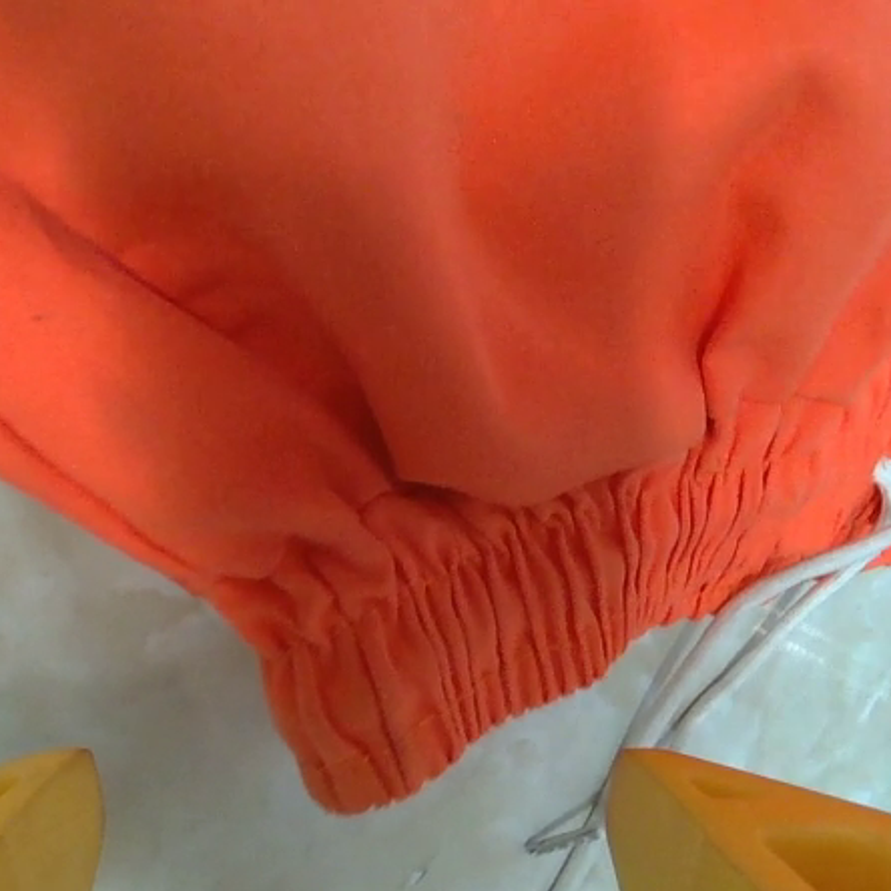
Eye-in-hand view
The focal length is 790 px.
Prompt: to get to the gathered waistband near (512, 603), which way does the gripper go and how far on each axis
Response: For the jaws to reach the gathered waistband near (512, 603), they need to travel 0.024 meters right, 0.004 meters up and 0.034 meters forward.

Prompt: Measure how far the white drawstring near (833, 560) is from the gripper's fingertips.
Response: The distance separating the white drawstring near (833, 560) from the fingertips is 0.134 meters.

